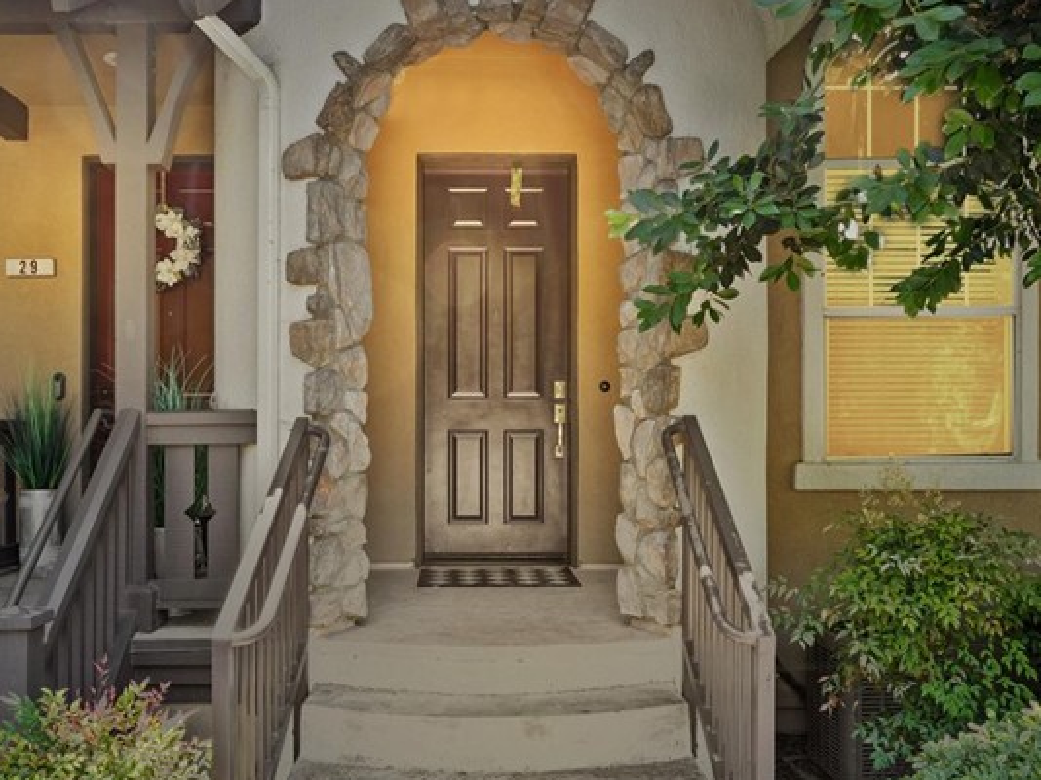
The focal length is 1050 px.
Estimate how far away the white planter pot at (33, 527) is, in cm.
543.8
